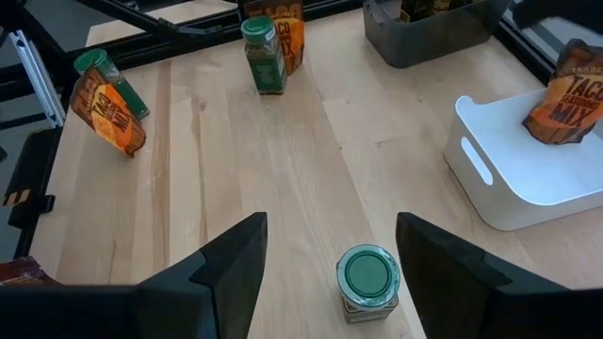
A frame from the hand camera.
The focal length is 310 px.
In the wrist camera image, does the dark grey tray at (413, 42) need to be moved right or left to be at the taco packet at (99, 106)? Answer: left
Should the gripper move to the right or to the left in order to pull away from the green-lidded jar at (95, 57)? Answer: right
In the camera frame, which vertical direction should the end effector take to move away from the green-lidded jar at (95, 57): up or down? Answer: down
